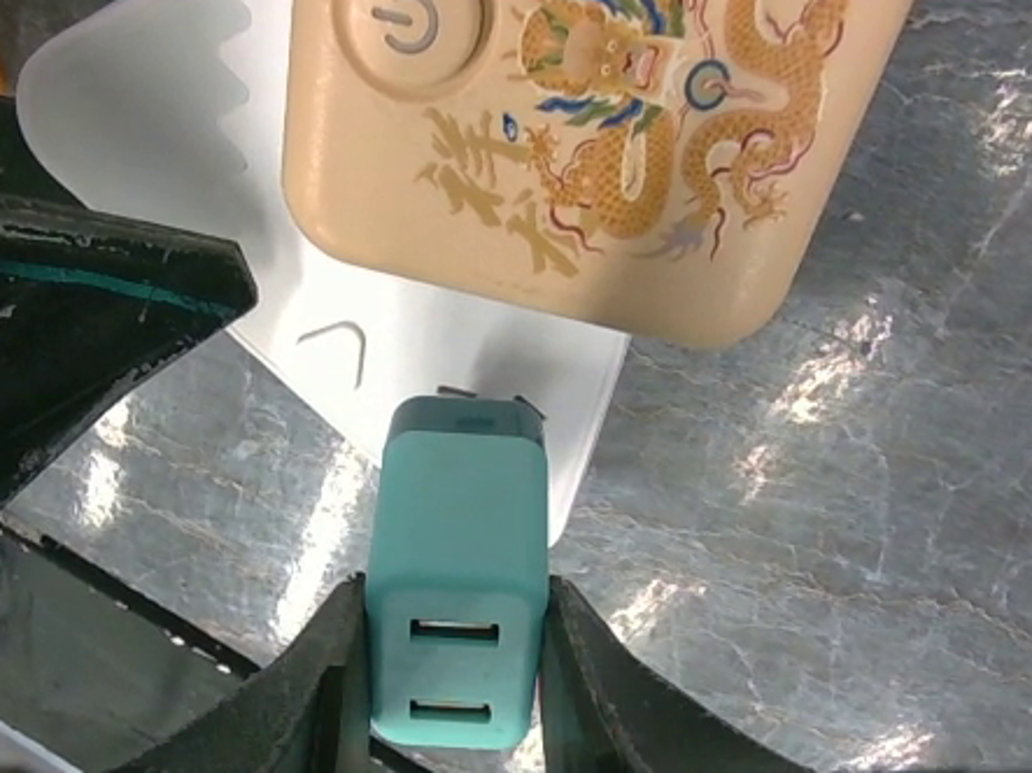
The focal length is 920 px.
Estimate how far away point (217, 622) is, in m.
0.304
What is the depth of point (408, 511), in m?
0.134
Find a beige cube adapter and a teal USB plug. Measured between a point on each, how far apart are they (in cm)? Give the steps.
Beige cube adapter: pixel (571, 112), depth ≈ 8.8 cm
Teal USB plug: pixel (457, 571), depth ≈ 12.6 cm
Difference across the image ≈ 5.0 cm
Depth difference = 12.6 − 8.8 = 3.8 cm
Total distance = √(difference across the image² + depth difference²) = √(5.0² + 3.8²) = 6.3 cm
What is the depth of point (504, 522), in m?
0.133
